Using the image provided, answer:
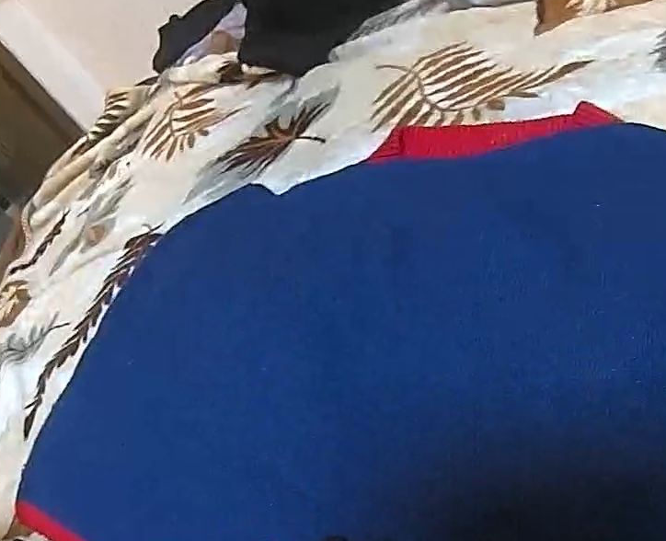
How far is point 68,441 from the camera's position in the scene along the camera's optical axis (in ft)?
0.916

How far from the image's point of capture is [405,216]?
10.23 inches

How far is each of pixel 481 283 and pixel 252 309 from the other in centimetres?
11.0

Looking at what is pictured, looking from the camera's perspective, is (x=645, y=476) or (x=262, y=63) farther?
(x=262, y=63)

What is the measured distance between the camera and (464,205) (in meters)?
0.247

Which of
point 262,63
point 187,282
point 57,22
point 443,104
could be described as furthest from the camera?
point 57,22

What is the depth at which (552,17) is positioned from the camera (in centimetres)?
40.1

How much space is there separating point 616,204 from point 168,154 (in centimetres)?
55.7

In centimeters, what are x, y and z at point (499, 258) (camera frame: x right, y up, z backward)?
(6.1, 0.5, -20.4)

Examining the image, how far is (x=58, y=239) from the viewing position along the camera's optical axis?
74.7 centimetres

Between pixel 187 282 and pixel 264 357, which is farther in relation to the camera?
pixel 187 282

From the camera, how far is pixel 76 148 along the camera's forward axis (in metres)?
0.873

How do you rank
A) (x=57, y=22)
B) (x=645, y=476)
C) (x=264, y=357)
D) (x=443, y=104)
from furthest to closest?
(x=57, y=22), (x=443, y=104), (x=264, y=357), (x=645, y=476)

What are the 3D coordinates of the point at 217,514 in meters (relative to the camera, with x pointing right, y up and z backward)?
(-0.043, -0.085, -0.186)

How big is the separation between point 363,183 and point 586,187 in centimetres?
12.5

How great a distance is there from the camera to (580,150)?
0.232 metres

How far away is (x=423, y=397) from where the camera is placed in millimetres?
171

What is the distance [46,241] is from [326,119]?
0.536m

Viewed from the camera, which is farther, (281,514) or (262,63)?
(262,63)

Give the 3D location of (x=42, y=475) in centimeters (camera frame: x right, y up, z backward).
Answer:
(-16.9, -10.5, -27.7)

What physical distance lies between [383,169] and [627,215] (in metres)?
0.150

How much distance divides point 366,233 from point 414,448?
0.126m

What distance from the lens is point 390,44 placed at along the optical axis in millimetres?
505
